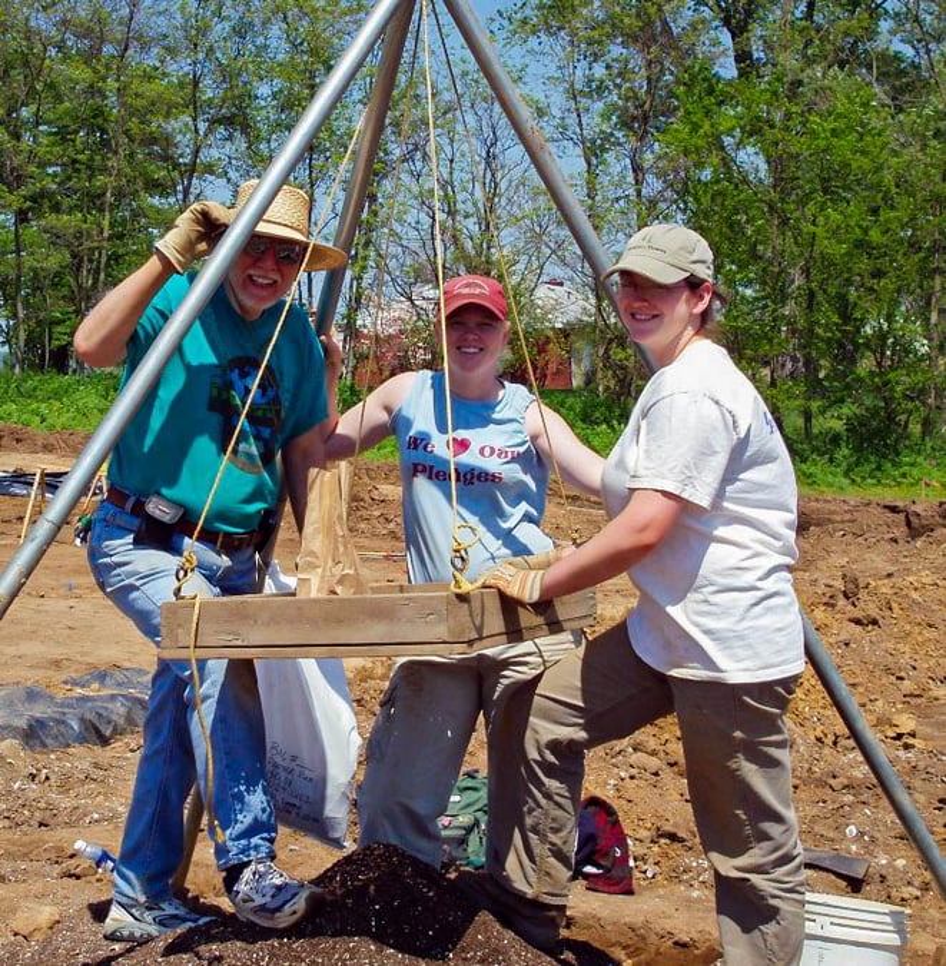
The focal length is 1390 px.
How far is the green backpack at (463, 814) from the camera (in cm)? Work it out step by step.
Edge pixels: (467, 771), (461, 868)
True size: about 38.0 cm
Size in pixels = sqrt((467 - 461)^2 + (868 - 771)^2) = 97 px
Depth = focal length * true size / size in pixels = 1390 * 38.0 / 97 = 544.5 cm
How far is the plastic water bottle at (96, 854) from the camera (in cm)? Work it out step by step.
Edge pixels: (75, 841), (113, 870)
True size: about 16.0 cm
Size in pixels = sqrt((113 - 75)^2 + (870 - 841)^2) = 48 px
Depth = focal length * true size / size in pixels = 1390 * 16.0 / 48 = 463.3 cm
